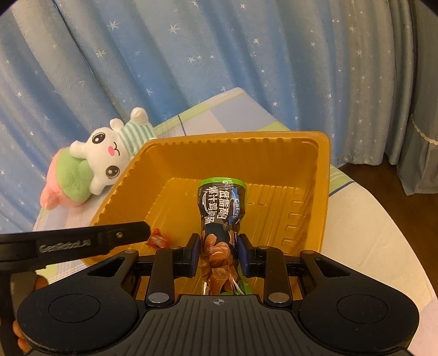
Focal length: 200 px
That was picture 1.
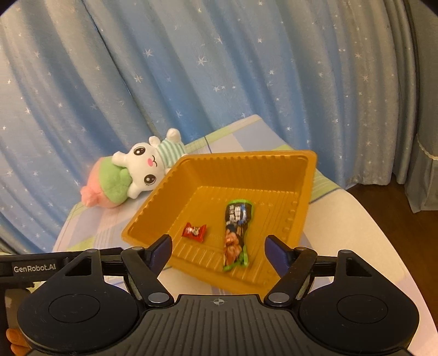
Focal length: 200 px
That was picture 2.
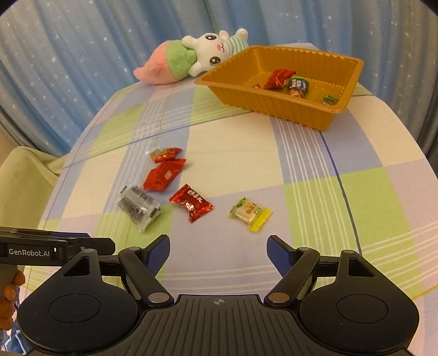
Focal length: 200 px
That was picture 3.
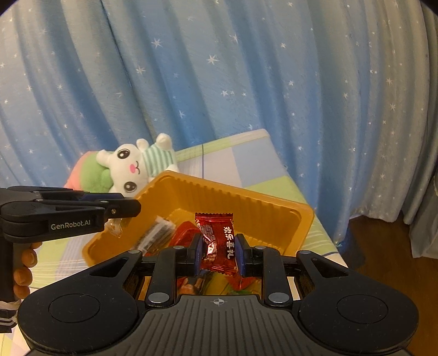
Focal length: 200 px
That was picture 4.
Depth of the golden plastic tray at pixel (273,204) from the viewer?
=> 0.232 m.
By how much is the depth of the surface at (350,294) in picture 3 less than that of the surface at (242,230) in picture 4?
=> 0.239 m.
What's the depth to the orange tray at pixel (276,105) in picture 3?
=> 0.286 m.
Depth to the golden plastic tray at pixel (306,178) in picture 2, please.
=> 0.244 m.
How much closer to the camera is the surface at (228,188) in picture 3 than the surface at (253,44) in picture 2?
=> 0.297 m.
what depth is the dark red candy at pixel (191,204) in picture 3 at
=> 0.252 m.
